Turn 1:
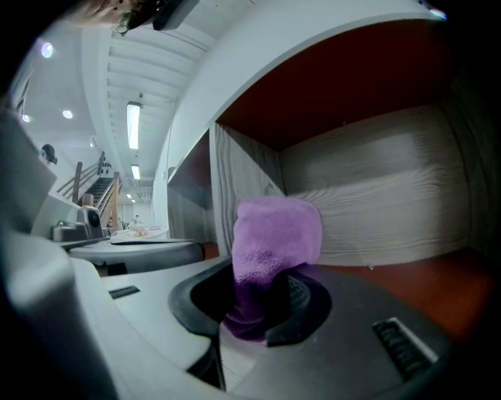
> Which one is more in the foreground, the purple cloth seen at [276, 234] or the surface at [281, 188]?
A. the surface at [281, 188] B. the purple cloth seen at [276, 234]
B
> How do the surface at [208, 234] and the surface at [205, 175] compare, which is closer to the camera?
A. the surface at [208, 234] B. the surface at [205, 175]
B
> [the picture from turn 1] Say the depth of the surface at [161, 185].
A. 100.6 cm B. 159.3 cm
B
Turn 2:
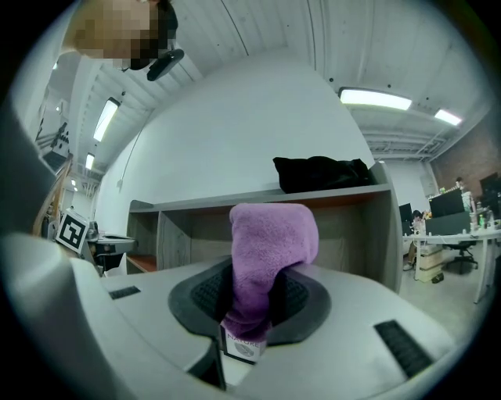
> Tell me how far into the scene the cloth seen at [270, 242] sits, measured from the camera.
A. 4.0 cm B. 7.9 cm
B
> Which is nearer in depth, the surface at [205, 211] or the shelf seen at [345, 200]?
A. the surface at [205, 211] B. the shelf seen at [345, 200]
B
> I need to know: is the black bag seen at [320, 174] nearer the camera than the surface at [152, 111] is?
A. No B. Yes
B
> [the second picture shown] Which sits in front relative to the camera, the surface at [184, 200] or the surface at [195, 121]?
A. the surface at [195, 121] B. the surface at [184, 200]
B
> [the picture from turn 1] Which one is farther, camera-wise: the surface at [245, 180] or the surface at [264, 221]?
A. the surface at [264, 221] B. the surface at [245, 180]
B
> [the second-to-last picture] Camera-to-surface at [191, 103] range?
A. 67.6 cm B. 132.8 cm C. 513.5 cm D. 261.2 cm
A
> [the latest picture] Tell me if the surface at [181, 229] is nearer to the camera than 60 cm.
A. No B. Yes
B
